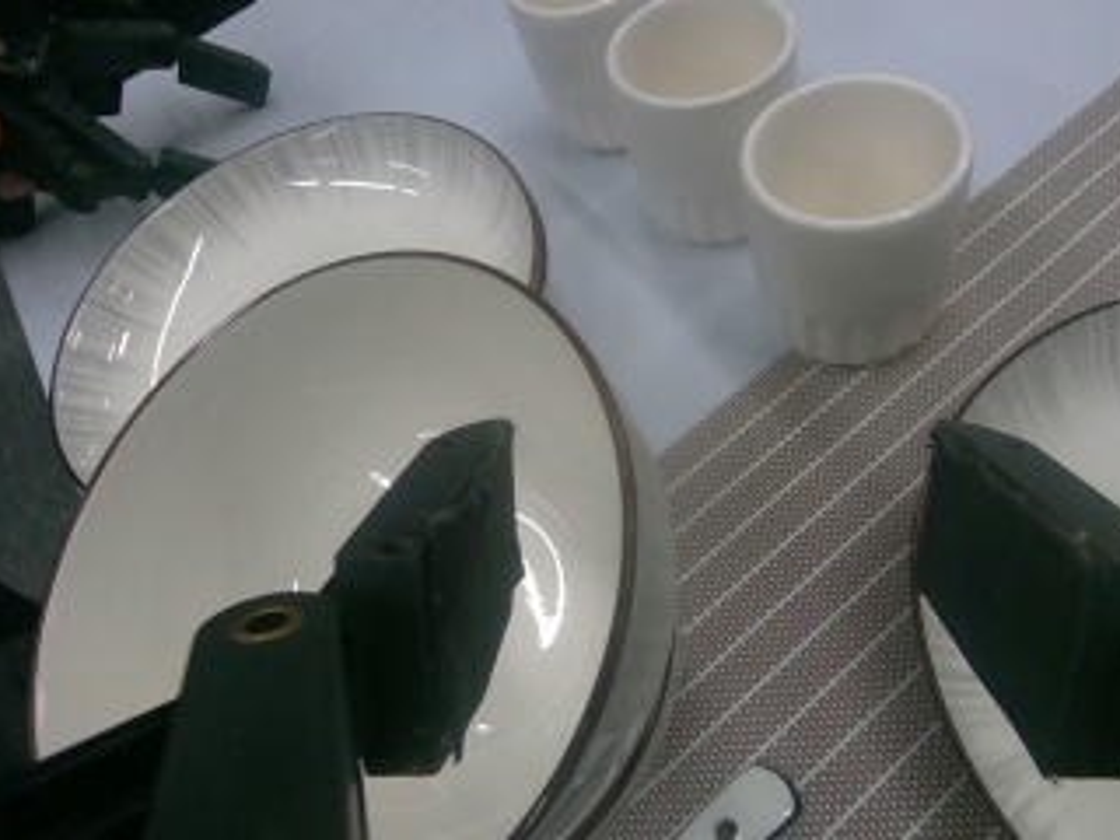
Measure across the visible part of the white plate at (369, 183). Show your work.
Real size ≈ 18.0 cm
Edge pixels: (57, 361), (512, 168)
Size in pixels = √((512 − 57)² + (361 − 168)²) = 494 px
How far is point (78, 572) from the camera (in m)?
0.156
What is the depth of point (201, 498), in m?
0.171
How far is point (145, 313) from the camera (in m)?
0.296
